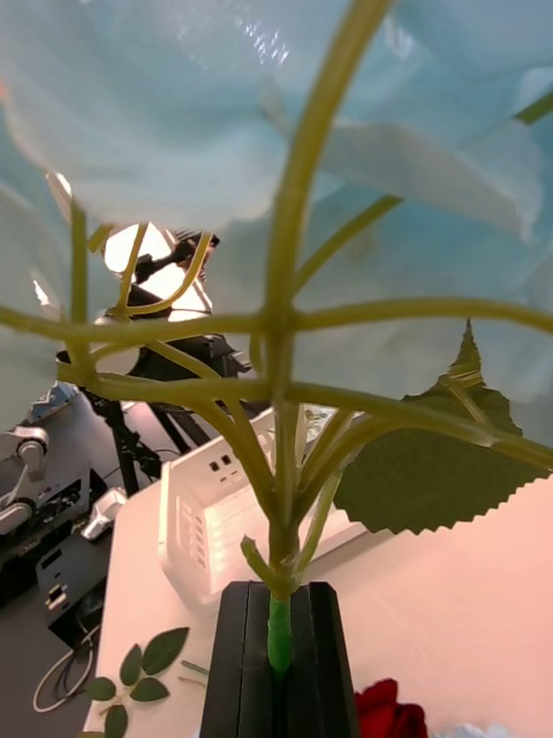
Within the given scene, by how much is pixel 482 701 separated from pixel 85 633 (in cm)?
184.0

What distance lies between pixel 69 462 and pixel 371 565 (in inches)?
111.04

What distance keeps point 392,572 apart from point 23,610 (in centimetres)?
217.5

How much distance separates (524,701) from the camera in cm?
41.2

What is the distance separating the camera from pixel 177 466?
0.829m

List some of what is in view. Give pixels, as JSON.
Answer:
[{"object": "blue flower", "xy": [230, 105]}]

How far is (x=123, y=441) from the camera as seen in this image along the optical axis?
3.903 feet

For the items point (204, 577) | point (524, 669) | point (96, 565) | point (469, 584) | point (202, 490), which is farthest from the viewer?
point (96, 565)

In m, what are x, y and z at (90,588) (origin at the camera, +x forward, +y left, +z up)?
(1.786, 0.716, -0.867)

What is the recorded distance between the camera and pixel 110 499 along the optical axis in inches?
87.81

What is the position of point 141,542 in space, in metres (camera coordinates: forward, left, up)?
(0.879, 0.252, -0.335)

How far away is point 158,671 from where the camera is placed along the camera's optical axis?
614 millimetres

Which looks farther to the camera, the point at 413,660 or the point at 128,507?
the point at 128,507

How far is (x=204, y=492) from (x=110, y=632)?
0.268m

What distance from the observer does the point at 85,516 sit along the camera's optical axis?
7.448 ft

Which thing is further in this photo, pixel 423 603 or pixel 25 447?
pixel 25 447

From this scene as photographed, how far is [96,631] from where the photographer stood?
70.68 inches

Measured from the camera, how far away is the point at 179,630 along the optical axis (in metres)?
0.655
